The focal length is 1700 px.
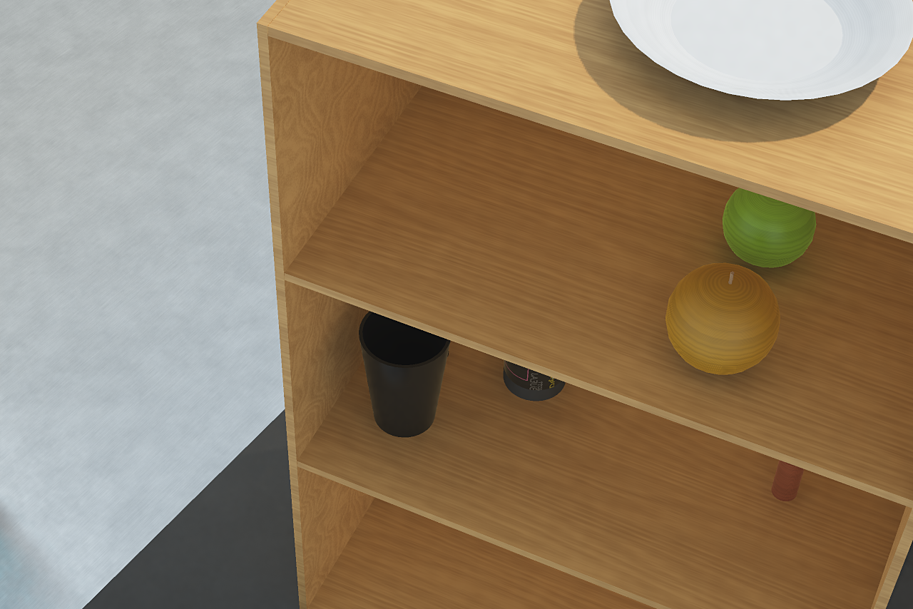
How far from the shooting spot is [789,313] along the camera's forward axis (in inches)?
49.44

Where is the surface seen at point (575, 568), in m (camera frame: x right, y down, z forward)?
(0.096, 0.213, 1.374)

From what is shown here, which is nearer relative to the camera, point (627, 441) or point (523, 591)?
point (627, 441)

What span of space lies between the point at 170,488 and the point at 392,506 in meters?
1.097

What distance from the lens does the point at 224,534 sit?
1674 millimetres

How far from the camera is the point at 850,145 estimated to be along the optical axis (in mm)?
1037

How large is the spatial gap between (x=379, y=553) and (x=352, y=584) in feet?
0.146

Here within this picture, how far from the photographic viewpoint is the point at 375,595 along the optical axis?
1.622 m

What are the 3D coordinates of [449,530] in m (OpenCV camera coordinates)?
(-0.007, 0.223, 1.675)

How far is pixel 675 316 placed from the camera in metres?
1.183

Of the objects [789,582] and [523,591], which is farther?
[523,591]

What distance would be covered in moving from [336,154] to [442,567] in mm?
519

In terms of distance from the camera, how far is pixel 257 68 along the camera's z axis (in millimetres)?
3416

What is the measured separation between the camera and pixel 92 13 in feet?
11.552

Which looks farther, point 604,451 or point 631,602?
point 631,602

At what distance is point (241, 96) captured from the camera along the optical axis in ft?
11.015

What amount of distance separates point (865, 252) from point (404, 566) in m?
0.580
